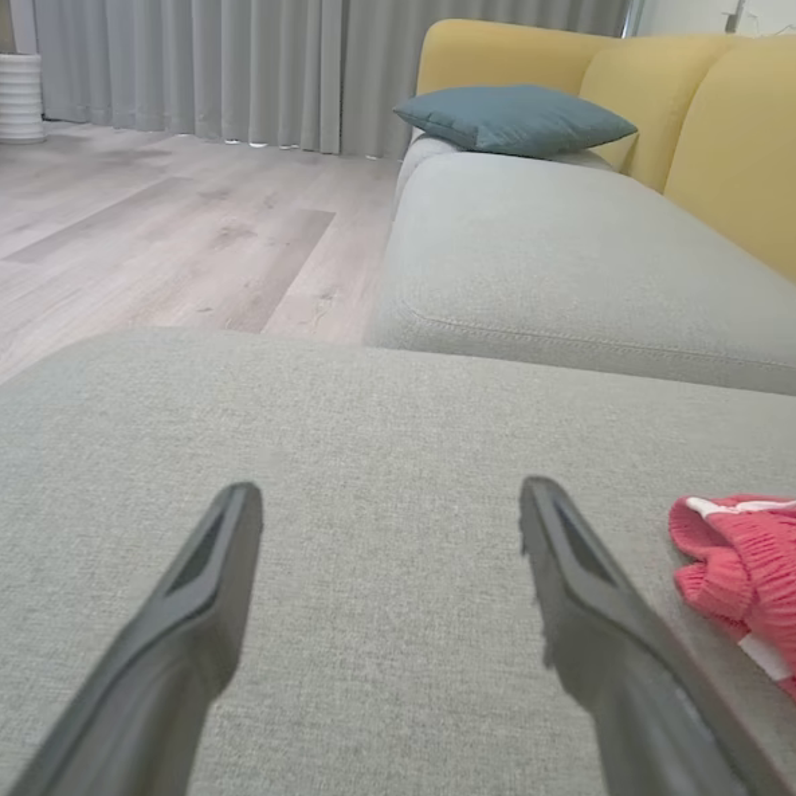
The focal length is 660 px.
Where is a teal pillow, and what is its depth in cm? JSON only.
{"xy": [521, 121], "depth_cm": 161.0}
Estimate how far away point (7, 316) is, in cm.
136.4
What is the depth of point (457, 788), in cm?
20.5
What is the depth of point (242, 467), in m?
0.333
